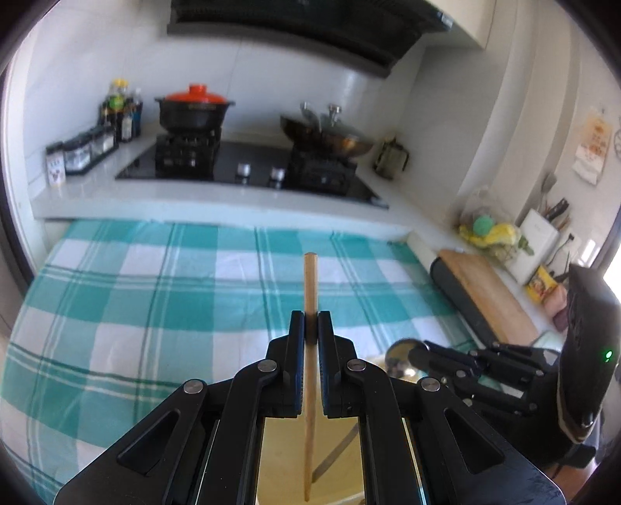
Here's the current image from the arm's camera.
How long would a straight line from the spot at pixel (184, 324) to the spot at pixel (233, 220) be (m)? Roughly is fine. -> 0.25 m.
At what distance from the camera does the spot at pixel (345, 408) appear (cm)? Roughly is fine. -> 7 cm.
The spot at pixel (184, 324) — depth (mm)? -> 286 mm.
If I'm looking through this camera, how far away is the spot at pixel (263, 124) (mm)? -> 857 mm.
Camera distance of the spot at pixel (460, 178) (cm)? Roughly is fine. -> 67 cm.
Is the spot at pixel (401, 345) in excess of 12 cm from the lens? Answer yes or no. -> Yes.
